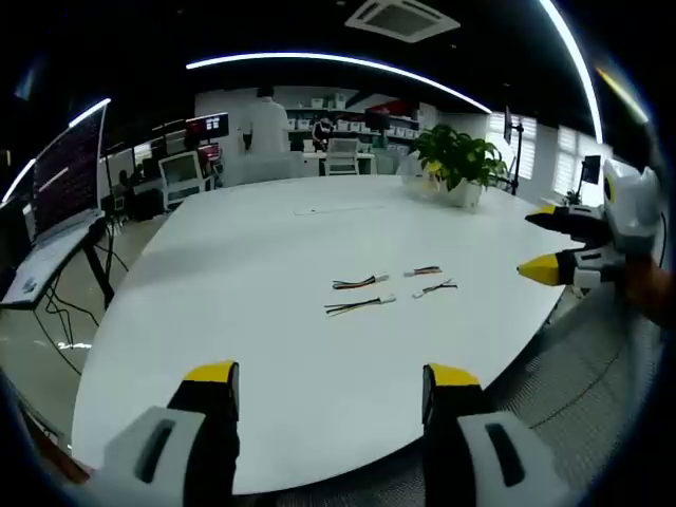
### From this vantage point, how far off is point (481,129) in metres? No need to be exact. Tell me briefly.
Maybe 4.2 metres.

### Taking depth into account, what's the distance between point (305,139) and point (499,130) in metres? No need to be exact. Tell me briefly.
roughly 4.9 metres

### Given point (305,139) and point (444,141), return the one farther from the camera. Answer in a sentence.
Point (305,139) is the more distant one.

